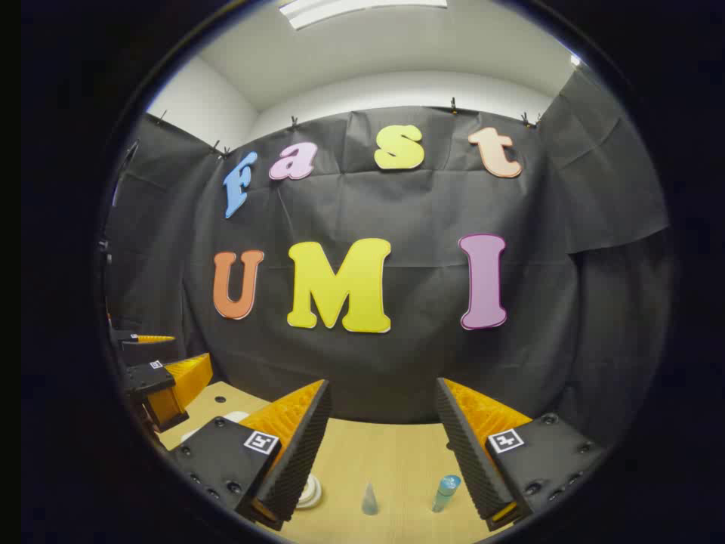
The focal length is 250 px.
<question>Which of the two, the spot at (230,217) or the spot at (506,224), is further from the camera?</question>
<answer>spot at (230,217)</answer>
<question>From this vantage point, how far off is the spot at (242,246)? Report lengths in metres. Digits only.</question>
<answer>1.002</answer>
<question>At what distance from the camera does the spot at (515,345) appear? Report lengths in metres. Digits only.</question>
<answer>0.621</answer>
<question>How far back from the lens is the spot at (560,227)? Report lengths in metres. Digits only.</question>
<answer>0.681</answer>
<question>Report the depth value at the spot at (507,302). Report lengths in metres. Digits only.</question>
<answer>0.646</answer>
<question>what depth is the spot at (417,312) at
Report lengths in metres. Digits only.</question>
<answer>0.688</answer>
